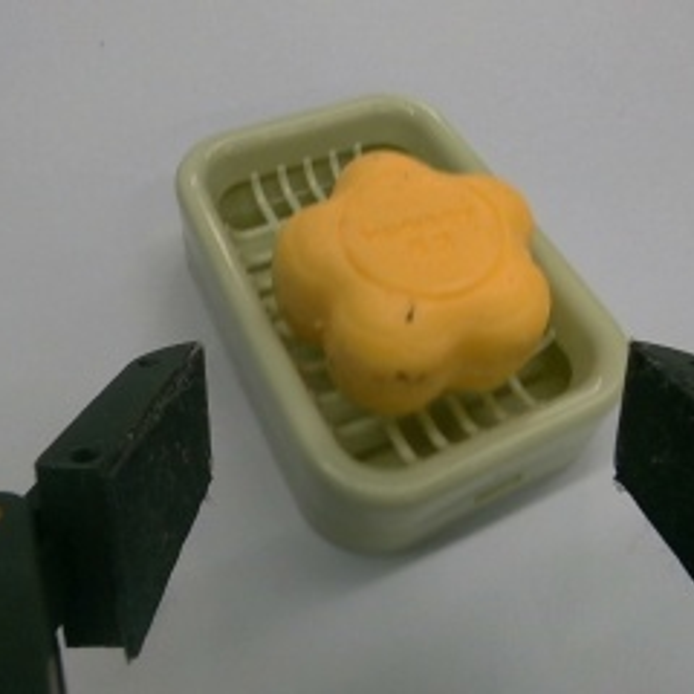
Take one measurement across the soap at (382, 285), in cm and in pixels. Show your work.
Physical span ≈ 6.1 cm
Edges: (281, 317), (530, 240)
Apparent span = √((530 - 281)² + (317 - 240)²) = 261 px
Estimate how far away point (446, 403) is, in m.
0.154
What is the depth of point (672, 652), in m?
0.142
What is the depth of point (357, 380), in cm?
13.7
